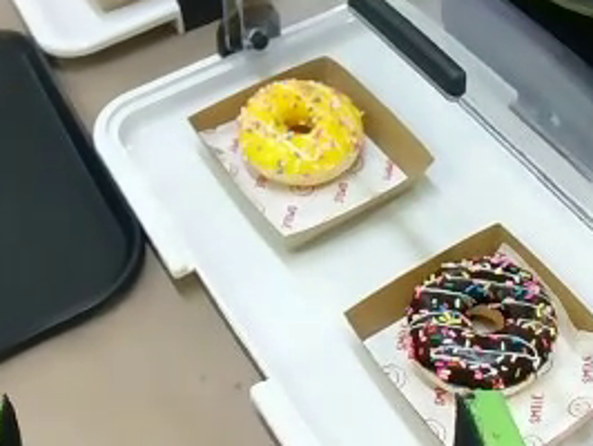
Pixel x=500, y=110 sits 16.5in from the camera.
Pixel x=286, y=16 sits 28.7in from the camera.
Pixel x=353, y=183 sits 23.2in from the camera.
Pixel x=522, y=333 sits 18.9in from the camera.
Pixel x=409, y=404 sits 19.0in from the camera.
Pixel x=210, y=337 sits 20.8in from the camera.
Pixel x=549, y=275 lies at roughly 20.2in from the camera.
